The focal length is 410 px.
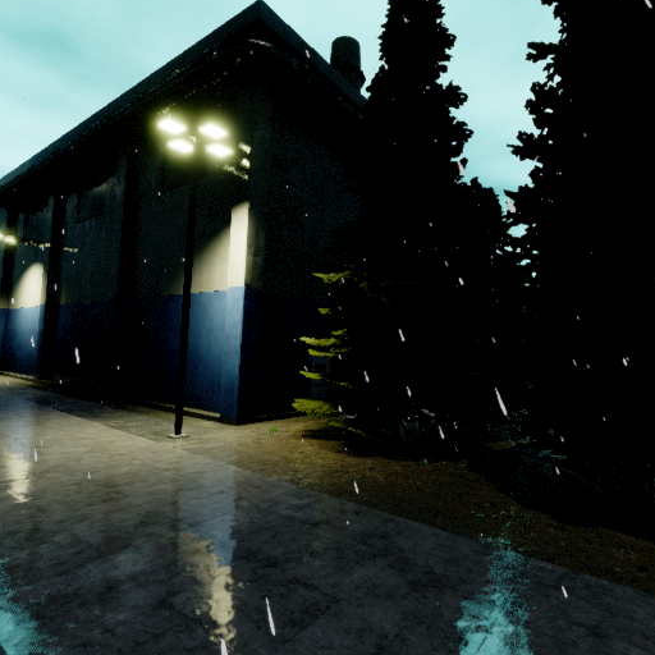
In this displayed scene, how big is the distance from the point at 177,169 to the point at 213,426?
12.8 metres

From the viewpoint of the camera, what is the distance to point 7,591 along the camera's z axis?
4610mm

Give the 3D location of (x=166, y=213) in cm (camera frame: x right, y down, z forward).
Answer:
(-779, -560, 2042)

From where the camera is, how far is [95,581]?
4828 millimetres

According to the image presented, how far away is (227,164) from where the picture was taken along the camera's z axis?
58.0 feet

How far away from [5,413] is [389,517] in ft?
49.8

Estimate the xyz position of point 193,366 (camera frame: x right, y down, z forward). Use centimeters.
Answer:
(-577, 169, 1811)

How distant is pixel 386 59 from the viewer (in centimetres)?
1448

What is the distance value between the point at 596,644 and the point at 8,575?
642 cm

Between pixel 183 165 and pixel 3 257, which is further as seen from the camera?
pixel 3 257

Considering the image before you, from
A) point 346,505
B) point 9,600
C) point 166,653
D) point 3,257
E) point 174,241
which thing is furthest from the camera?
point 3,257

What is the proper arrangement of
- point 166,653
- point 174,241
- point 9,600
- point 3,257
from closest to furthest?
point 166,653 < point 9,600 < point 174,241 < point 3,257

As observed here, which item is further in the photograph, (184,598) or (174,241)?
(174,241)

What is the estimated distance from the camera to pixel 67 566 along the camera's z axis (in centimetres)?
515

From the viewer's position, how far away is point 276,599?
4532mm

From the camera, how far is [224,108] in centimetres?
1808

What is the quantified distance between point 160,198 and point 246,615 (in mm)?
20528

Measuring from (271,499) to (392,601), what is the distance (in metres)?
3.48

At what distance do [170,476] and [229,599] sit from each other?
4.73 meters

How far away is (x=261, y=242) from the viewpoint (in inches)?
644

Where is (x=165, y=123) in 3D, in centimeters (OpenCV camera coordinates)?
(-501, -637, 1305)

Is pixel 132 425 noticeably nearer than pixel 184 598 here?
No

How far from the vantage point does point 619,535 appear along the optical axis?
21.9ft
